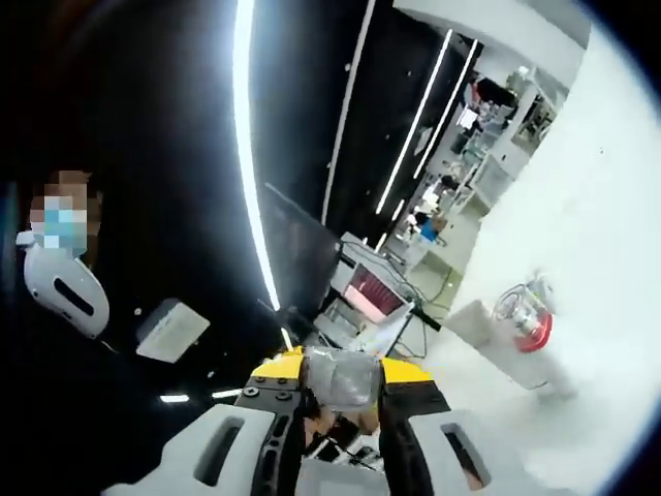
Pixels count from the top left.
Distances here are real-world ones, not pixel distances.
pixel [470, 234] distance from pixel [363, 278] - 2.24 m.
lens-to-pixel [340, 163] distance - 3.56 m.
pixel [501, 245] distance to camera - 0.61 m.
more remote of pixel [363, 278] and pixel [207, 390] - Pixel [207, 390].
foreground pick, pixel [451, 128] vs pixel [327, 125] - Pixel [327, 125].
